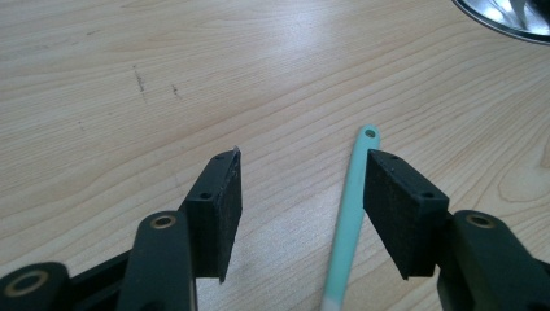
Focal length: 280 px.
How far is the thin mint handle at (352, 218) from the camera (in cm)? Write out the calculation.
True size ~ 1.3 cm
Edges: (338, 215), (362, 221)
Size in pixels = sqrt((362 - 338)**2 + (221 - 215)**2) = 25 px
Distance from the camera = focal length * true size / size in pixels = 280 * 1.3 / 25 = 14.6 cm
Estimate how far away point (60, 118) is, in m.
0.186
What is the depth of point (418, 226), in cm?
7.1
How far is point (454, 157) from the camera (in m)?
0.181
